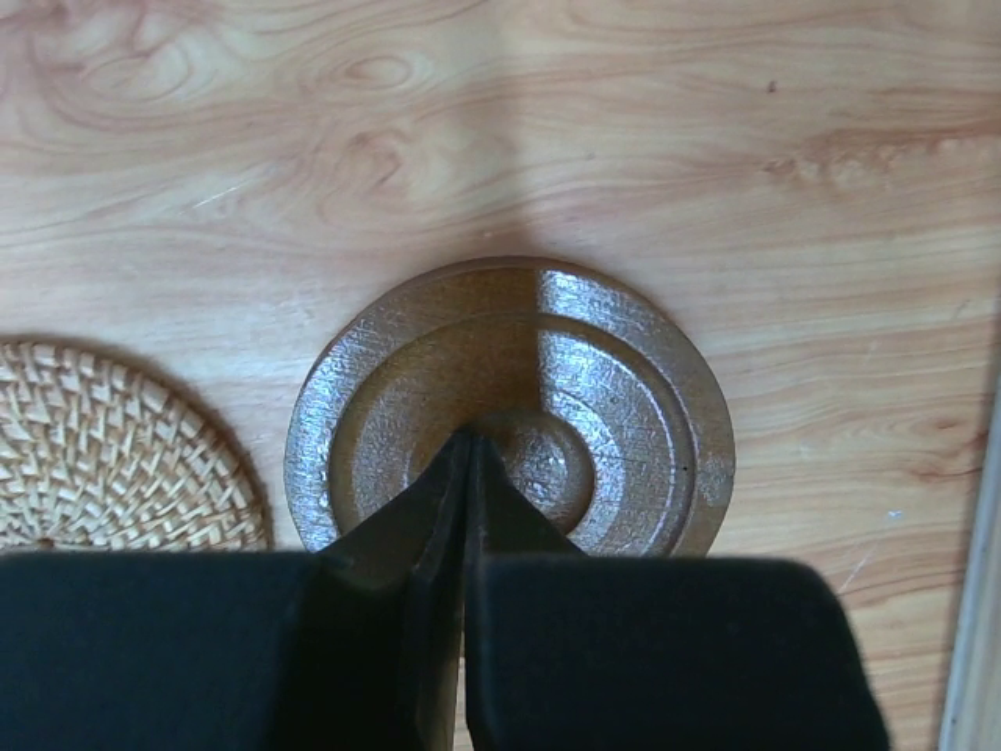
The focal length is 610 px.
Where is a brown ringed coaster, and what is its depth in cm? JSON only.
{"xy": [599, 402], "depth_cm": 14.4}
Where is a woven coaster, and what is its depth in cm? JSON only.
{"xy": [113, 465], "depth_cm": 15.2}
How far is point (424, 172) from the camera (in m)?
0.133
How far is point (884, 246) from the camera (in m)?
0.141
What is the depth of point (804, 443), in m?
0.159
